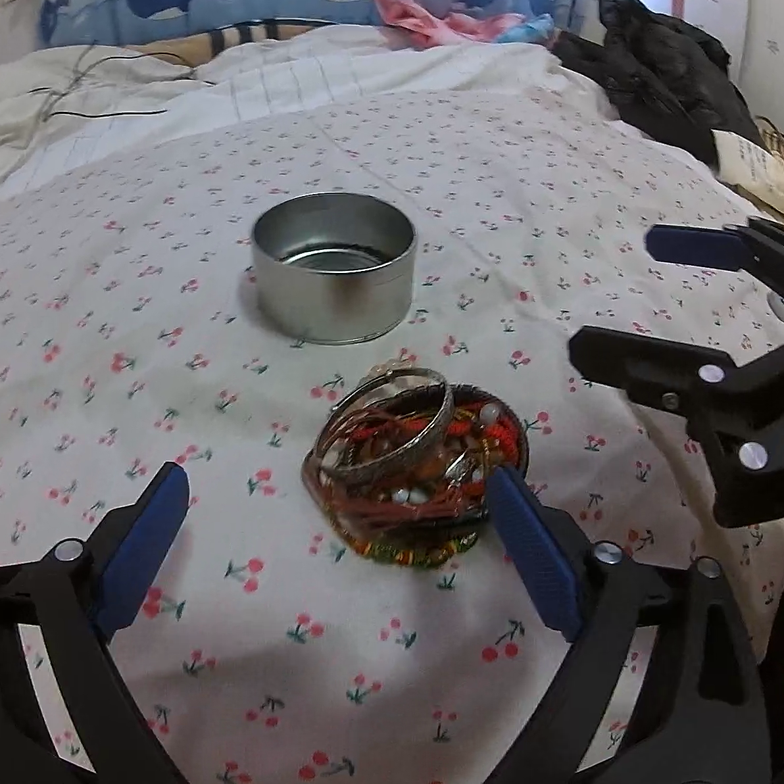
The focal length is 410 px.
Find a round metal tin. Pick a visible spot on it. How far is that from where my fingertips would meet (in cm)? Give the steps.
Where the fingertips would meet: pixel (332, 462), depth ≈ 13.1 cm
Round metal tin: pixel (335, 275), depth ≈ 19.8 cm
Forward = object depth - fingertip depth = 19.8 - 13.1 = 6.7 cm
Right of the fingertips ≈ 0.1 cm
Down from the fingertips ≈ -7.5 cm
Total distance = sqrt(forward^2 + right^2 + down^2) = sqrt(6.7^2 + 0.1^2 + (-7.5)^2) = 10.1 cm
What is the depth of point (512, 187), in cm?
33.5
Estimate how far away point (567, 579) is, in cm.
6.2
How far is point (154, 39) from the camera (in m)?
0.730
